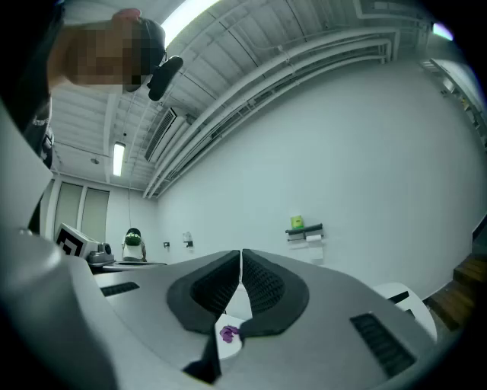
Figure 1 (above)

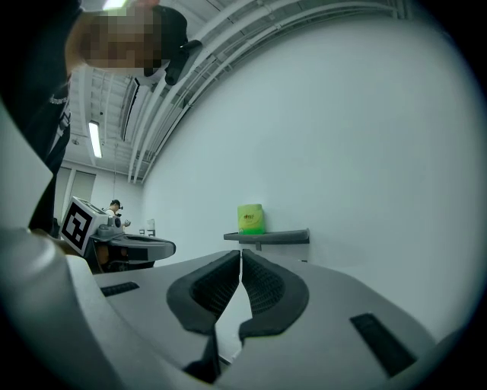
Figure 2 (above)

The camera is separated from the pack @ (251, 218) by 36.8 cm.
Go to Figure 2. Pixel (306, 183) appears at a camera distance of 35.1 cm.
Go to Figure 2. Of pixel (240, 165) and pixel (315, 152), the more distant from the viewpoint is pixel (240, 165).
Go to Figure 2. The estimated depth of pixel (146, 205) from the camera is 205.6 cm.
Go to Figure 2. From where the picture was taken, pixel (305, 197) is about 34.9 cm away.
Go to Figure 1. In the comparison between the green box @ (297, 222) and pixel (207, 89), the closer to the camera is the green box @ (297, 222).
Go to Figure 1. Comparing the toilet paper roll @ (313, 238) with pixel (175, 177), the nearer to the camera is the toilet paper roll @ (313, 238).
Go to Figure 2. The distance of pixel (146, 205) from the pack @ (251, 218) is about 269.8 cm.
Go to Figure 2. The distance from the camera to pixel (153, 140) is 161.5 cm.
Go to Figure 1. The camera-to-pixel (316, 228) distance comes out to 73.7 cm.
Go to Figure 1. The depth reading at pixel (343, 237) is 67.1 cm.
